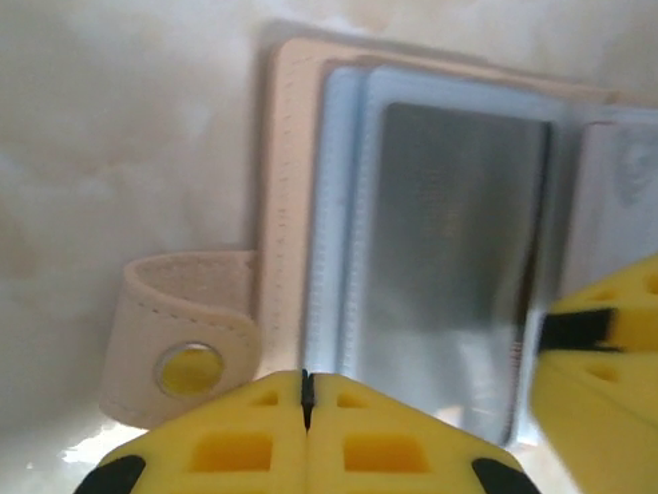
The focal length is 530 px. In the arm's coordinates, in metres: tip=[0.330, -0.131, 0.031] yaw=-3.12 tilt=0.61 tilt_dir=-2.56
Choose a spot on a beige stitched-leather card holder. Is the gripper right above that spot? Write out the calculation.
Beige stitched-leather card holder: at (284, 180)
Going straight down, the gripper lands at: (270, 368)
Gap right in the image ≈ 0.004 m
Gap up in the image ≈ 0.038 m
Image right, in the arm's axes = (cos(yaw), sin(yaw)) = (cos(-3.12), sin(-3.12)) = (-1.000, -0.022)
Image up, in the arm's axes = (-sin(yaw), cos(yaw)) = (0.022, -1.000)
Move = gap right × image right + gap up × image up = 0.004 × (-1.000, -0.022) + 0.038 × (0.022, -1.000) = (-0.003, -0.038) m
Goal = tip + move = (0.330, -0.131) + (-0.003, -0.038) = (0.327, -0.169) m
Distance to move = √((-0.003)² + (-0.038)²) = 0.038 m
Lined up (within 0.02 m)? 0.038 ≥ 0.02, so no
